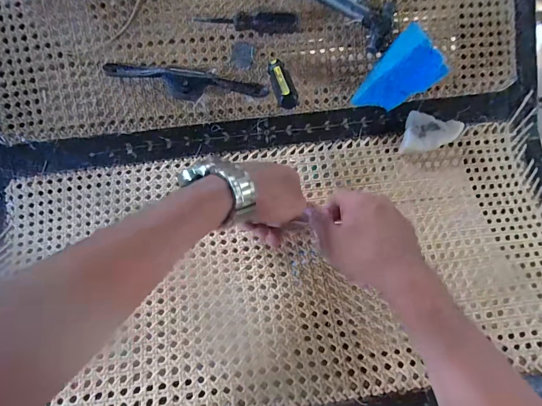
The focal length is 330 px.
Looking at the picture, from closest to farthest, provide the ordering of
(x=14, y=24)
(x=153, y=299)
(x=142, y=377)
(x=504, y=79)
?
(x=142, y=377) → (x=153, y=299) → (x=14, y=24) → (x=504, y=79)

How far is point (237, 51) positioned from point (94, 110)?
19.8cm

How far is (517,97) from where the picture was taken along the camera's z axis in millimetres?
468

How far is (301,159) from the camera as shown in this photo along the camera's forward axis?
0.439m

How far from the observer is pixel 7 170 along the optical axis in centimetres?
41.2

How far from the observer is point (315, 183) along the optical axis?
1.400 ft

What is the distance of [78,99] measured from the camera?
16.33 inches

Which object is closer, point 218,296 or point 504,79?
point 218,296

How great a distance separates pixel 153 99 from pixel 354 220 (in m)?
0.296

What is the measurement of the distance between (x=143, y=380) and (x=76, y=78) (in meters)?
0.369

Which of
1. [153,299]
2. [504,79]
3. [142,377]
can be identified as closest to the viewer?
[142,377]

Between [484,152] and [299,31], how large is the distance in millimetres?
296

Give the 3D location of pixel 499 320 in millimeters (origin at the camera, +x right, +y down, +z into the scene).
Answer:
(247, 128, 358)

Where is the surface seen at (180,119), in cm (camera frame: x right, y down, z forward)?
(-11.9, -10.8, 42.9)

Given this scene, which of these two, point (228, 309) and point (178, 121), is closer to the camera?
point (228, 309)

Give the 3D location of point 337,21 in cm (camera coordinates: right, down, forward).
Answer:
(8.6, -23.4, 44.1)

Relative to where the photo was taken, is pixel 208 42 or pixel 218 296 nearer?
pixel 218 296

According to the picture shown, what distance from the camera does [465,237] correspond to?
40.3 centimetres

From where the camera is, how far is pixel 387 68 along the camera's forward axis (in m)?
0.407

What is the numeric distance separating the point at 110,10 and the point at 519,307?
1.933ft

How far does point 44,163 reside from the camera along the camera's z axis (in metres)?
0.415

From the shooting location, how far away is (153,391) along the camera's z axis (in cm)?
31.5

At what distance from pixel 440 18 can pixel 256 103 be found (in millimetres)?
267
